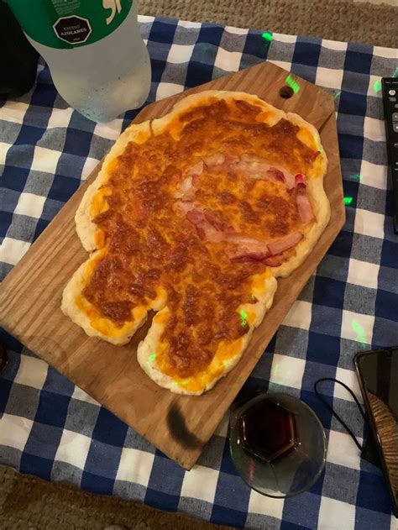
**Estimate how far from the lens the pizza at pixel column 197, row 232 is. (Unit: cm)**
It's about 88.9 centimetres away.

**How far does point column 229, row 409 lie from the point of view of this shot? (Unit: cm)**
86.8 centimetres from the camera.

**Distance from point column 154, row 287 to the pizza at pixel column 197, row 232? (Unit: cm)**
The distance is about 7.7 centimetres.

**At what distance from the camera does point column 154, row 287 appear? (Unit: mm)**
About 872 millimetres.

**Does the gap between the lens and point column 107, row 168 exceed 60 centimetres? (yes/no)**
Yes.

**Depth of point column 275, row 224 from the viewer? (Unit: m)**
About 0.887 metres from the camera.

